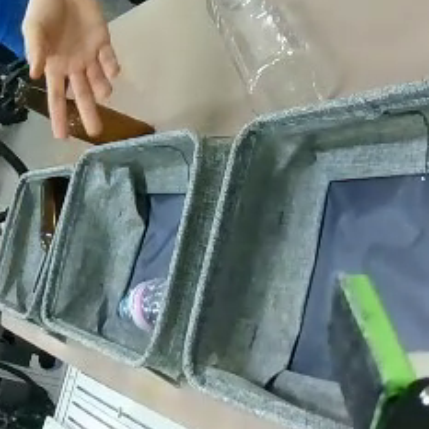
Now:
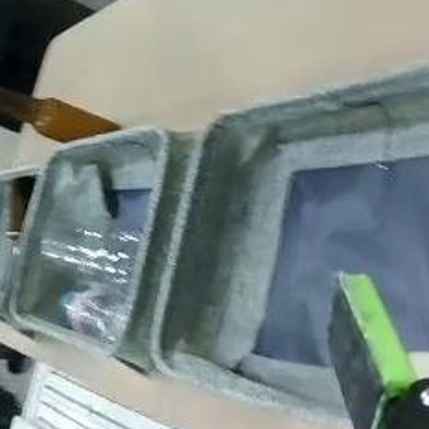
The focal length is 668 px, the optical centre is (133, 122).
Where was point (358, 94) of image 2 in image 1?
[397, 104]
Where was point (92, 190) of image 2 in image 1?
[124, 193]
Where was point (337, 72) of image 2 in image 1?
[376, 77]
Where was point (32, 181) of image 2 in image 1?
[64, 181]
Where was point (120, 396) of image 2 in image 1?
[150, 405]
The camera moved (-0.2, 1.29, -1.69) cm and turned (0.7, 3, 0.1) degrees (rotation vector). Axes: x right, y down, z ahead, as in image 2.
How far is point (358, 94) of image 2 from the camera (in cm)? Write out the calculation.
Match in image 1: (397, 104)
Lens distortion: too large to triangulate
Depth by eye: about 44.7 cm
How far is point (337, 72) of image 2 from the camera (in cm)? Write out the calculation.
Match in image 1: (376, 77)
Lens distortion: too large to triangulate
Depth by eye: about 58.3 cm
